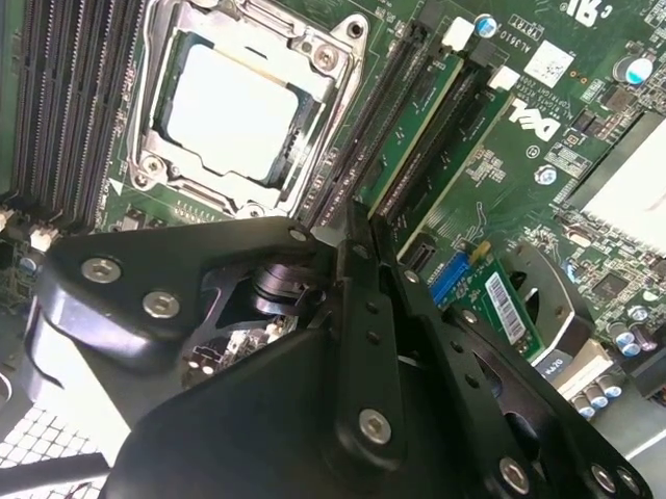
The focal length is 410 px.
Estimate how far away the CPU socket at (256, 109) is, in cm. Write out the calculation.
Physical size ~ 7.9 cm
Endpoints: (137, 92), (340, 121)
Apparent size = sqrt((340 - 137)**2 + (121 - 92)**2) = 205 px
Depth = focal length * physical size / apparent size = 410 * 7.9 / 205 = 15.8 cm
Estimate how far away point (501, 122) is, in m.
0.157
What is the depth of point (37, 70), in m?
0.159
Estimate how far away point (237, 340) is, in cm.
22.3
